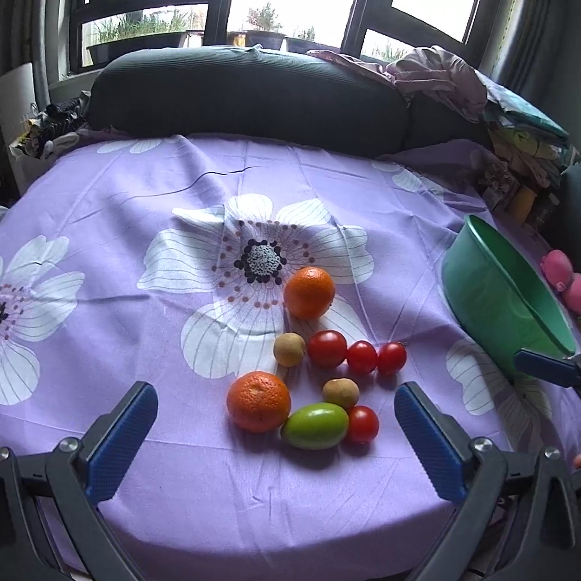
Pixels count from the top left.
If you swept your gaze across the photo from one side edge to the other, which edge, right or left, should you start from to reach the purple flowered cloth at pixel (148, 260) as early as possible?
Answer:
Left.
Would cropping away the left half of the photo leave the part of the green bowl at pixel (499, 298) in it?
Answer:
Yes.
